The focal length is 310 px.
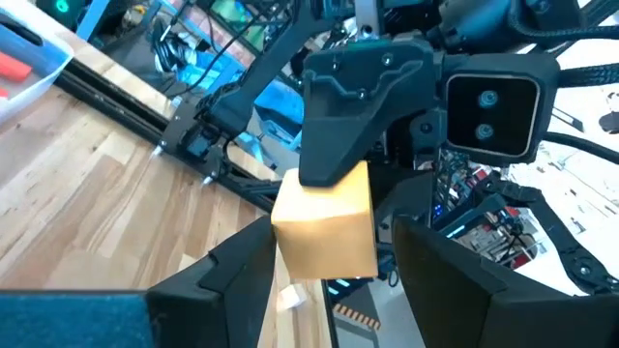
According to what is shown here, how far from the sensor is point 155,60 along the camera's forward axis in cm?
221.5

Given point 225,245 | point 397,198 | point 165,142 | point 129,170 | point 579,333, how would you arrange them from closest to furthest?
point 579,333, point 225,245, point 397,198, point 129,170, point 165,142

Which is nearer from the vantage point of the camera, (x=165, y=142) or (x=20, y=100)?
(x=20, y=100)

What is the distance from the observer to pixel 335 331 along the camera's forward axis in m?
0.610

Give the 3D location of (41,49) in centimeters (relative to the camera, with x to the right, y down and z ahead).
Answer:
(-40.2, -18.9, 46.1)

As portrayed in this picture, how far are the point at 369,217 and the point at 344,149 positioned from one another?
3.2 centimetres

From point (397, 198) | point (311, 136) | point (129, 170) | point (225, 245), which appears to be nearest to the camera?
point (225, 245)

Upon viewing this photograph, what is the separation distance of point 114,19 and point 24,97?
2228 millimetres

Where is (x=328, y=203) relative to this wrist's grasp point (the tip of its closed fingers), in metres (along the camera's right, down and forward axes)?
(-0.004, -0.010, 0.000)

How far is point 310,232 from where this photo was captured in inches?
4.23

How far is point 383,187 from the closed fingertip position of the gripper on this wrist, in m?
0.057

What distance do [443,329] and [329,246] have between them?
0.146ft

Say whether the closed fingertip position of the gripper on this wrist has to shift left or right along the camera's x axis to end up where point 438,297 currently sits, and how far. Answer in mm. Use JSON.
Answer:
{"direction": "right", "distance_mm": 21}

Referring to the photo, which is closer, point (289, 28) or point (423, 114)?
point (423, 114)

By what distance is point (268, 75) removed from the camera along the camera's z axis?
55.1 cm

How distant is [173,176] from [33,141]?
201mm

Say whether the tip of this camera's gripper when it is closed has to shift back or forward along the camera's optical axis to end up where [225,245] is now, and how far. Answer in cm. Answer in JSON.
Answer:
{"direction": "back", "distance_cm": 3.1}

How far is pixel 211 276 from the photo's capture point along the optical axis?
63mm

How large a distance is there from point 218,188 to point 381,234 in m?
0.535

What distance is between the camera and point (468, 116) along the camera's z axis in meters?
0.172

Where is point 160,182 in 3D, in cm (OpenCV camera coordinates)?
(-26.0, 0.9, 53.5)

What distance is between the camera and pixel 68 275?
0.341 m

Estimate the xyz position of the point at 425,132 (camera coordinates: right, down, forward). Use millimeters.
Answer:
(62, -24, 172)

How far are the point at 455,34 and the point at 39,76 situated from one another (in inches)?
23.48

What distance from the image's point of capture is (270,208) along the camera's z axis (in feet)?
2.317

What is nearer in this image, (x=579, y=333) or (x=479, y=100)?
(x=579, y=333)

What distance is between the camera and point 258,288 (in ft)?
0.257
